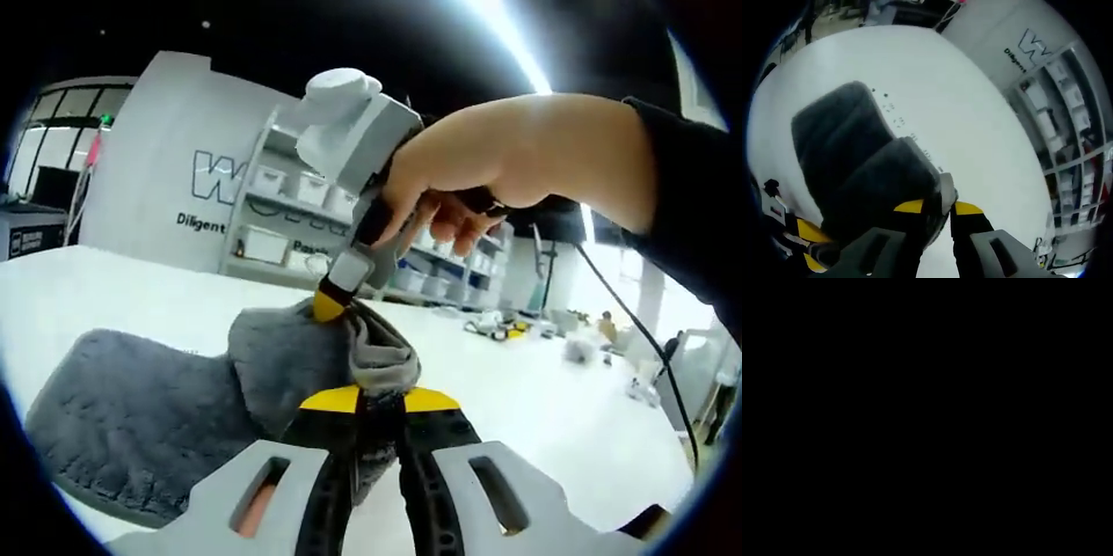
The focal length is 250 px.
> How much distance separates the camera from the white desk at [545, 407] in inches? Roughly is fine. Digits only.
11
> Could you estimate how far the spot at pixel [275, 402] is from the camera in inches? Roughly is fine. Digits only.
6
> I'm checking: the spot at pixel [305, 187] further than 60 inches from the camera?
Yes
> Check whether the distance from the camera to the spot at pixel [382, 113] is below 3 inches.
No
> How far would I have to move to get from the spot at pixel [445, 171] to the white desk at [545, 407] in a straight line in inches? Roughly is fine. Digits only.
16
